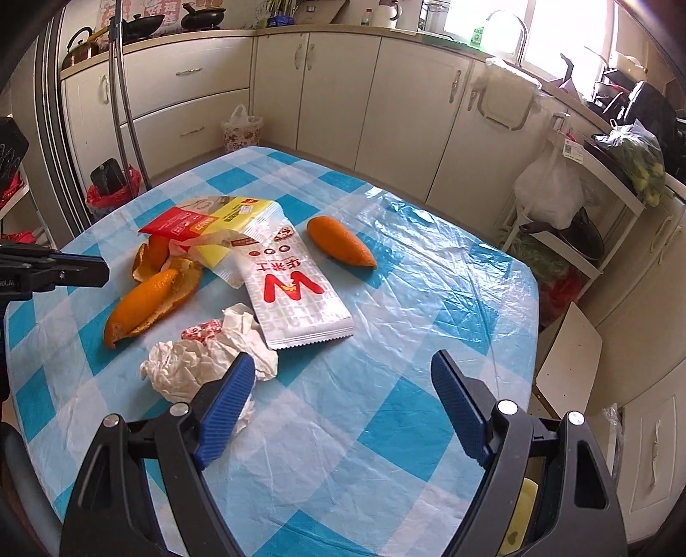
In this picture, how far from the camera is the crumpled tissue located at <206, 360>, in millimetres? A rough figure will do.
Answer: roughly 124 millimeters
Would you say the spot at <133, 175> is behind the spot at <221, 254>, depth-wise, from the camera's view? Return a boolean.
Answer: true
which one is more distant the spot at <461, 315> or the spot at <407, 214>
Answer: the spot at <407, 214>
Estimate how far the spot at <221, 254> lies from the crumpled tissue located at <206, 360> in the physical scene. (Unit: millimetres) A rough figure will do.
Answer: roughly 99 millimeters
